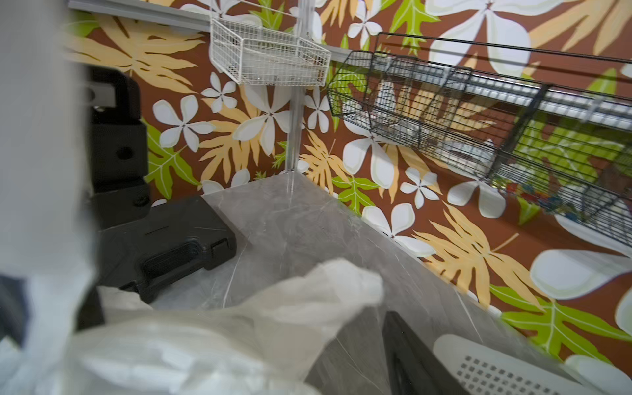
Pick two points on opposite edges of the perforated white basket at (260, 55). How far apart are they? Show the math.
Real span: about 29.8 cm
Edges: (210, 47), (327, 69)
Span in the image = sqrt((327 - 210)^2 + (69 - 47)^2) = 119 px
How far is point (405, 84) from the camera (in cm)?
51.1
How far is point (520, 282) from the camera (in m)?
0.452
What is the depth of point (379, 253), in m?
0.572
